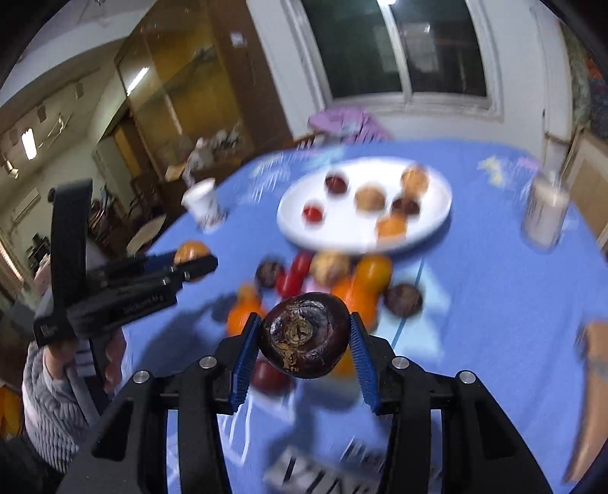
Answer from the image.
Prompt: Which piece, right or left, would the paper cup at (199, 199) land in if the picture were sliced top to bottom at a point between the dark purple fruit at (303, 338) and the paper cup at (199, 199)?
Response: left

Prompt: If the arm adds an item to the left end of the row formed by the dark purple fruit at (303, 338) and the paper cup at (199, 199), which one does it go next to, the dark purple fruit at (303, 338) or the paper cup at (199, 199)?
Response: the paper cup

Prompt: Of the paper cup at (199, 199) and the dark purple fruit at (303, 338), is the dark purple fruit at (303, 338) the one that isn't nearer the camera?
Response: no

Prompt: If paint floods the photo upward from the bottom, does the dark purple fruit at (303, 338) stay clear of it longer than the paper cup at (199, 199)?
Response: no

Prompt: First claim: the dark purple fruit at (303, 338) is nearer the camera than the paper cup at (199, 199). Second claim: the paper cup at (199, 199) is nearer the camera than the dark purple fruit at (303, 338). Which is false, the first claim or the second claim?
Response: the second claim

